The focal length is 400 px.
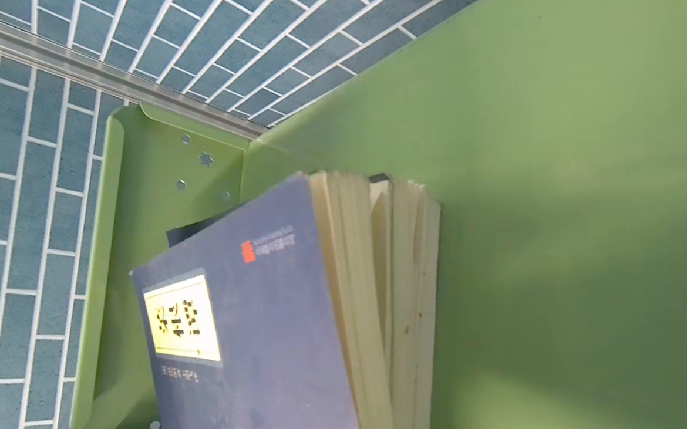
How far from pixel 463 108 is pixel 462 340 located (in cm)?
7.9

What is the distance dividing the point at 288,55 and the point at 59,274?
1.581ft

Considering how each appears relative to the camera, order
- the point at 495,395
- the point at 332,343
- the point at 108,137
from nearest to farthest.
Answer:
the point at 332,343
the point at 495,395
the point at 108,137

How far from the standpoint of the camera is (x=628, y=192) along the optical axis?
0.326 feet

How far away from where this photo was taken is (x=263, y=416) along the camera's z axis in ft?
0.383

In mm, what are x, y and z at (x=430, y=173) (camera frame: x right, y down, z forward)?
(34, -14, 157)

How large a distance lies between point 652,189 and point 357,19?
0.462 m

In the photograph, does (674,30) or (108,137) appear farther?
(108,137)

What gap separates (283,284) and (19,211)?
2.357 ft

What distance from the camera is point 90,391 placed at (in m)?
0.233

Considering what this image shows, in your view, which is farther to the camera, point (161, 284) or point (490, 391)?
point (161, 284)

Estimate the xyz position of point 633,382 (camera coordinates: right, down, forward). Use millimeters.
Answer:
(71, 38, 87)

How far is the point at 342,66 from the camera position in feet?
1.986

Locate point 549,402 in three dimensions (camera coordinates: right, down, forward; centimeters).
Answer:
(5.8, 4.9, 10.1)

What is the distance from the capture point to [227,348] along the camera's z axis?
0.449 feet

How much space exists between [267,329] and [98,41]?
691 mm

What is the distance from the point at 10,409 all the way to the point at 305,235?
0.758 m

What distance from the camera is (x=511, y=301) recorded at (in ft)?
0.384

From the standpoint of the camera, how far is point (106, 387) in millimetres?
239

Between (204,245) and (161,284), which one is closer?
(204,245)

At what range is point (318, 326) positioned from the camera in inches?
3.53

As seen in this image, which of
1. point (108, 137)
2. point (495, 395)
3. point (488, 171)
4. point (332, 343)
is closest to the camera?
point (332, 343)

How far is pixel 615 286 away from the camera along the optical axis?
96 mm
